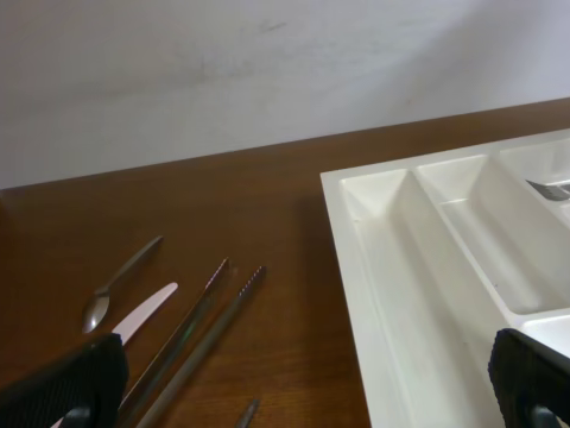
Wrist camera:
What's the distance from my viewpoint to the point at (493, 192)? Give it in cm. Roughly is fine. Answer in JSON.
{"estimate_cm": 38}
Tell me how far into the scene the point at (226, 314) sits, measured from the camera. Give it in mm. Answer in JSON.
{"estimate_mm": 337}
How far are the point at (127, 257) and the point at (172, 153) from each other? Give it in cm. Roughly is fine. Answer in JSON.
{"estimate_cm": 24}
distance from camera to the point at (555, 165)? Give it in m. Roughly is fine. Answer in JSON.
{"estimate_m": 0.39}
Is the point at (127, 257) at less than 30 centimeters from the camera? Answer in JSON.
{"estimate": false}
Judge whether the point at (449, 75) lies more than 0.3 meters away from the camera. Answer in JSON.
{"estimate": true}
